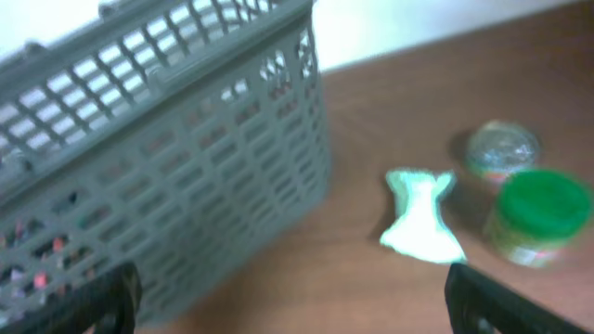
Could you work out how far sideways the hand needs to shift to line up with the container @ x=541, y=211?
21.6 cm right

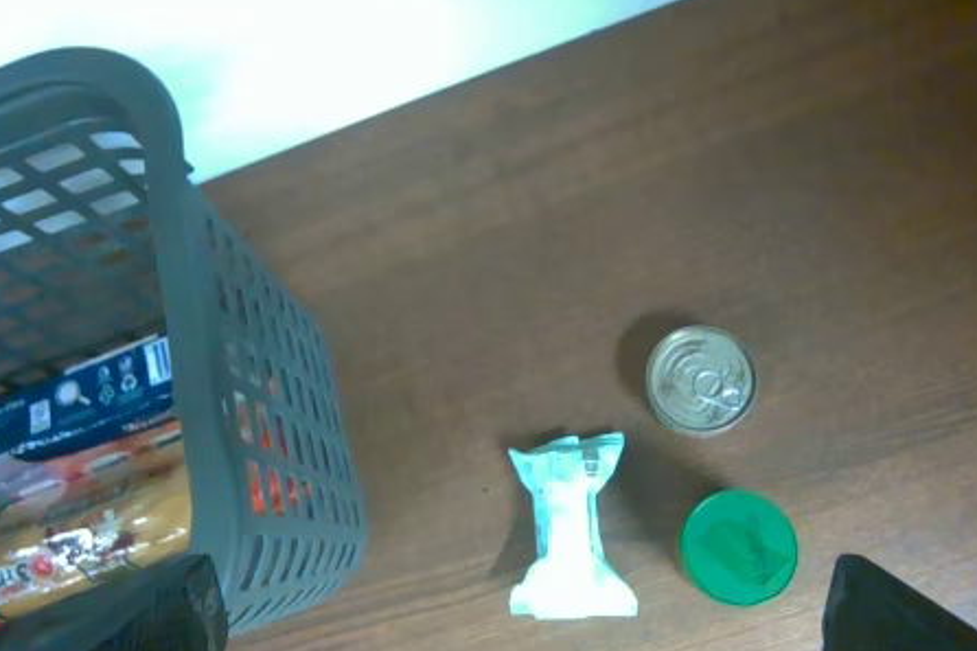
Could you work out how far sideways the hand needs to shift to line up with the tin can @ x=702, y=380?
11.7 cm right

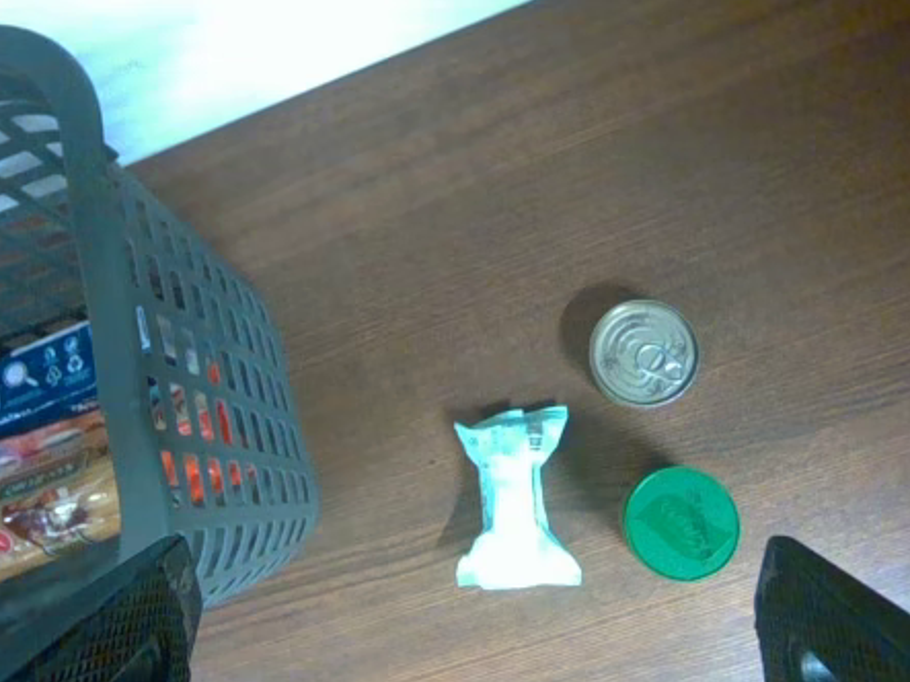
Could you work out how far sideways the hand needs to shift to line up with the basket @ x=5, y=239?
30.2 cm left

